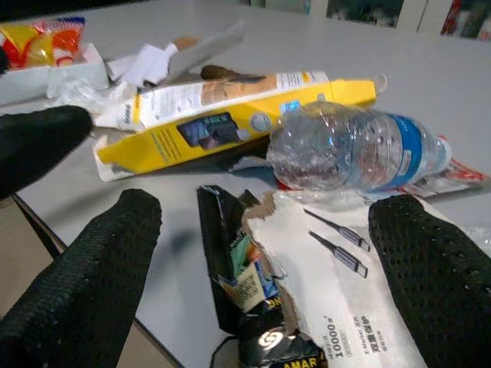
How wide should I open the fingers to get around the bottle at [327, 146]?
About 5.0 cm, judging by the image.

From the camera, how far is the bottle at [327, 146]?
18.1 cm from the camera.

